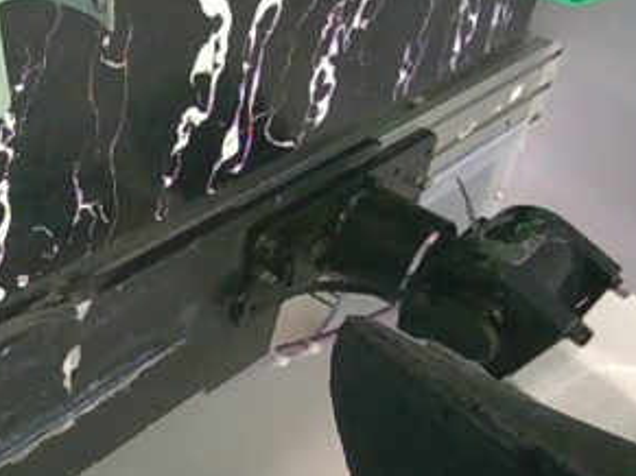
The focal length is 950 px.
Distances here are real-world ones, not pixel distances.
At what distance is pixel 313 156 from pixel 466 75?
18.4cm

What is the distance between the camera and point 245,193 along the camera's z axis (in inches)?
20.06

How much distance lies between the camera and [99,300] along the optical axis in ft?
1.452

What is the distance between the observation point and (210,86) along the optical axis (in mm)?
435

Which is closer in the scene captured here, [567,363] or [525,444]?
[525,444]

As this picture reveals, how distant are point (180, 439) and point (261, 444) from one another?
124mm

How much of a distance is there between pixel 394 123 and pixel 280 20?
0.606 feet

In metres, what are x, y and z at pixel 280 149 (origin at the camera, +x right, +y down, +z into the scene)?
(-0.022, -0.047, 0.519)

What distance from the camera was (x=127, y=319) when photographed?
1.543 feet

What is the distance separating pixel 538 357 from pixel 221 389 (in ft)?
0.611

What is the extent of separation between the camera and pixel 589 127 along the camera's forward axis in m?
0.832

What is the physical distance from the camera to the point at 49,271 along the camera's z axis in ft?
1.297

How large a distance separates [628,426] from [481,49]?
0.939 ft

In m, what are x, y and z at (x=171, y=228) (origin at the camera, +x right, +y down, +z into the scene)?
(-0.072, -0.005, 0.463)

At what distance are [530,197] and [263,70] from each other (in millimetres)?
471

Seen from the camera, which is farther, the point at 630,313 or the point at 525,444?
the point at 630,313

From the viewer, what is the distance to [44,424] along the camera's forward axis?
45.1cm

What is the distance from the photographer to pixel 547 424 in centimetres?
10.5

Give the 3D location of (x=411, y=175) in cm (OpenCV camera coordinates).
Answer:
(5.9, -4.2, 67.7)

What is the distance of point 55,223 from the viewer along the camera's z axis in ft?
1.258
